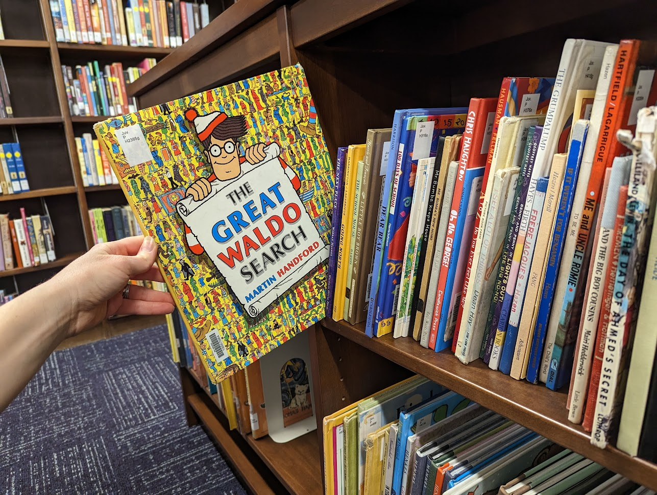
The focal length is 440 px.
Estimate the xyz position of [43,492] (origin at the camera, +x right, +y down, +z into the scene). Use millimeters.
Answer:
(-938, 807, 1443)

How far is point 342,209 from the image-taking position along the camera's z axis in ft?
2.31

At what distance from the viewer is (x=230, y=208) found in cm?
67

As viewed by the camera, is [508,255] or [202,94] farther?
[202,94]

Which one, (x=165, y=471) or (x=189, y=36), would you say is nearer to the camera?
(x=165, y=471)

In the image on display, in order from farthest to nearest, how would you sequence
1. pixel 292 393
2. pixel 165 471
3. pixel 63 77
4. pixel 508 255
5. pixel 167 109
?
pixel 63 77
pixel 165 471
pixel 292 393
pixel 167 109
pixel 508 255

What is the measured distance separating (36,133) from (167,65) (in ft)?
6.83

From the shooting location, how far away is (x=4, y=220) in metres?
2.45

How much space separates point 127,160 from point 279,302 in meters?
0.32

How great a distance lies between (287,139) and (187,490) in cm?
125

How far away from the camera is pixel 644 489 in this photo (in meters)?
0.55

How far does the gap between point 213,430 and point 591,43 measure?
4.97 ft

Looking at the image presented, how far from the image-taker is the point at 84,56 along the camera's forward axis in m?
2.67

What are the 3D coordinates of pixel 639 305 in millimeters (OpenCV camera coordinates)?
(266, 50, 376)

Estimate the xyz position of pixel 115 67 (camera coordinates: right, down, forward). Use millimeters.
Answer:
(-1294, -1090, 2658)

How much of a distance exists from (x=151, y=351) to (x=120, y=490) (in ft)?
3.41

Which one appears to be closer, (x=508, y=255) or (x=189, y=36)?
(x=508, y=255)

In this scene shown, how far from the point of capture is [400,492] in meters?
0.74

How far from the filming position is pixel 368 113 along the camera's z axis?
775mm

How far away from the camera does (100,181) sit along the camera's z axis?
8.84 feet

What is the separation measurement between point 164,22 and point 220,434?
8.04 feet

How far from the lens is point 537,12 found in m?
0.72

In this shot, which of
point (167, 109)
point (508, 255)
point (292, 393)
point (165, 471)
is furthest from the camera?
point (165, 471)
